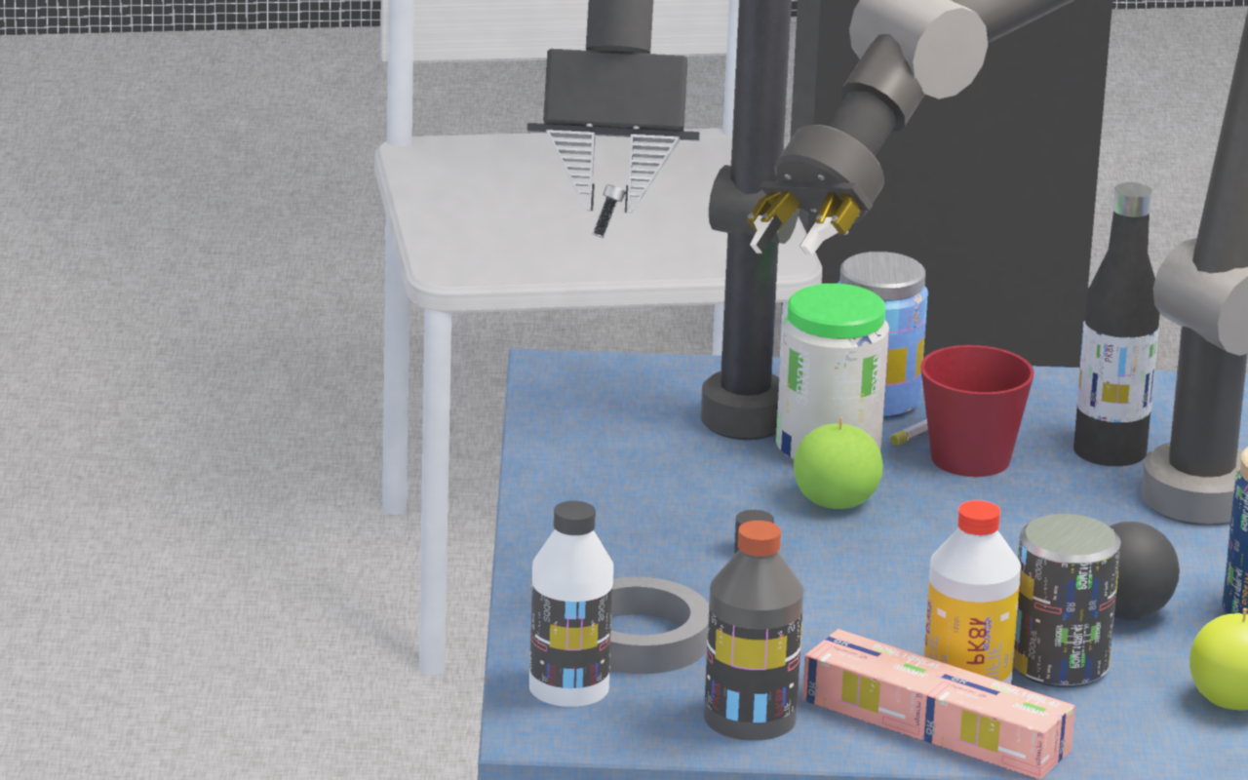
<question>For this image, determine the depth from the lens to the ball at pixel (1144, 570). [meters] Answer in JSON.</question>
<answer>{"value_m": 3.4}</answer>
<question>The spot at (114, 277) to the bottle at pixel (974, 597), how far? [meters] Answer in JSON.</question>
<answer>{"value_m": 2.7}</answer>
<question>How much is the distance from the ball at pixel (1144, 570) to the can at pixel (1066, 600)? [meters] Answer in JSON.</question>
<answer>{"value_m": 0.1}</answer>
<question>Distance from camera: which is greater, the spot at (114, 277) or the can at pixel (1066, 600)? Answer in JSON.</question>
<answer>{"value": "spot at (114, 277)"}</answer>
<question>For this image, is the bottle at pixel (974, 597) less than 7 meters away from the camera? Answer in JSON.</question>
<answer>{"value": true}</answer>
